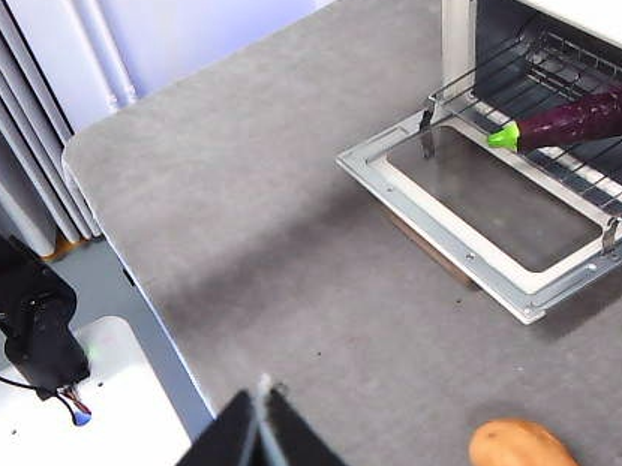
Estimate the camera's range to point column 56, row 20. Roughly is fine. 145 centimetres.
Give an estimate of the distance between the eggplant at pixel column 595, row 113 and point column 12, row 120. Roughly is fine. 131 centimetres.
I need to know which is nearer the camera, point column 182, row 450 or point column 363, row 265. Point column 182, row 450.
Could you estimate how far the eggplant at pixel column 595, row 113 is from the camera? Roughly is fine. 64 centimetres.
